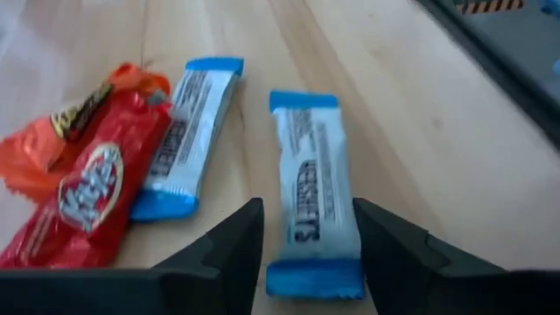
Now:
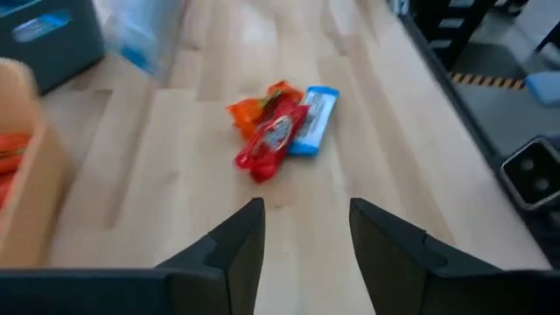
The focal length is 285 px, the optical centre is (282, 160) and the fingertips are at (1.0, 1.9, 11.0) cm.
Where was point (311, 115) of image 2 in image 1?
[180, 121]
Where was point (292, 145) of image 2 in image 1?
[141, 200]
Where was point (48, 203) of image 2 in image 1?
out of view
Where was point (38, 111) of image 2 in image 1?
out of view
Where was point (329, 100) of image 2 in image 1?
[219, 81]
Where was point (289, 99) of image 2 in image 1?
[124, 101]
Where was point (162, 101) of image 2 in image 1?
out of view
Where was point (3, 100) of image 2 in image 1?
out of view
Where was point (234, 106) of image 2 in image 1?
[7, 141]
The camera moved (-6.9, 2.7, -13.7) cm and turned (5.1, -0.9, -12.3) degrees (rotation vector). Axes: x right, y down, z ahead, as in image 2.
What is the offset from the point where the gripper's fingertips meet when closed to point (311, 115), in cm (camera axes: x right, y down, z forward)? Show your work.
Same point in image 1: (180, 121)
Lens distortion: small
Without the rotation = (180, 121) rotated by (-5.1, 0.9, 12.3) degrees = (194, 127)
Disparity in x = 194 − 311 = -117 px
Pixels from centre = 194 − 282 = -88 px
Depth = (focal length × move right − pixels from centre × move ahead) / disparity = (285 × (-6.9) − (-88) × (-13.7)) / (-117) = (-1966.5 − 1205.6) / (-117) = -3172.1 / (-117) = 27.1 cm
Right of the camera = (x − centre x) × depth / focal length = (311 − 282) × 27.1 / 285 = 2.8 cm
Down from the camera = (y − centre y) × depth / focal length = (115 − 160) × 27.1 / 285 = -4.3 cm
Offset = (right, down, depth) − fingertips = (2.8, -4.3, 27.1) − (1.0, 1.9, 11.0) = (1.8, -6.2, 16.1) cm
Between the fingers? no
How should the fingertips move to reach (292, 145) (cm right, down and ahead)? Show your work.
Same point in image 1: (141, 200)
Lens distortion: small
Without the rotation = (141, 200) rotated by (-5.1, 0.9, 12.3) degrees = (137, 195)
Disparity in x = 137 − 292 = -155 px
Pixels from centre = 137 − 282 = -145 px
Depth = (focal length × move right − pixels from centre × move ahead) / disparity = (285 × (-6.9) − (-145) × (-13.7)) / (-155) = (-1966.5 − 1986.5) / (-155) = -3953 / (-155) = 25.5 cm
Right of the camera = (x − centre x) × depth / focal length = (292 − 282) × 25.5 / 285 = 0.9 cm
Down from the camera = (y − centre y) × depth / focal length = (145 − 160) × 25.5 / 285 = -1.3 cm
Offset = (right, down, depth) − fingertips = (0.9, -1.3, 25.5) − (1.0, 1.9, 11.0) = (-0.1, -3.2, 14.5) cm
Between the fingers? no
